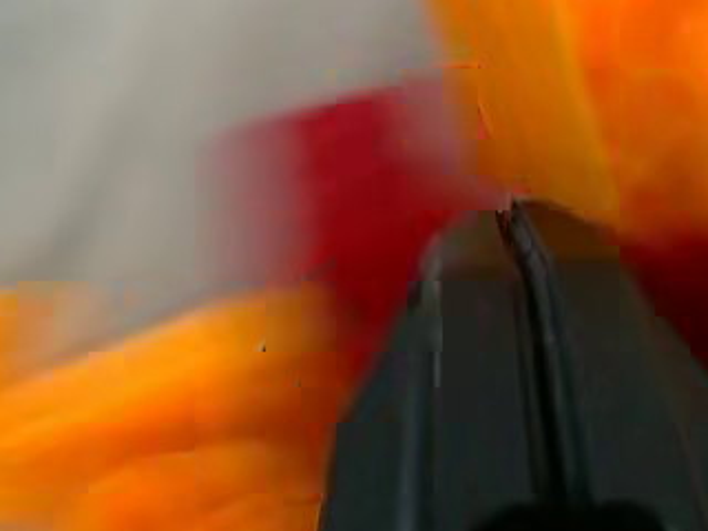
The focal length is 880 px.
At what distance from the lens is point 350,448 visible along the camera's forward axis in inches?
2.63

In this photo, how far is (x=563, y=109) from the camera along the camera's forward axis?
91 millimetres

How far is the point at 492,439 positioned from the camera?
0.061 metres

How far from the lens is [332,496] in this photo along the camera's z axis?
0.065m

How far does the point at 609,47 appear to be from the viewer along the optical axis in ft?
0.291

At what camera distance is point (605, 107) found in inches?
3.57

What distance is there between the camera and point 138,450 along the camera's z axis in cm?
11.5

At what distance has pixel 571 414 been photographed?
61 mm

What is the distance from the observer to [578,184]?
0.312 ft
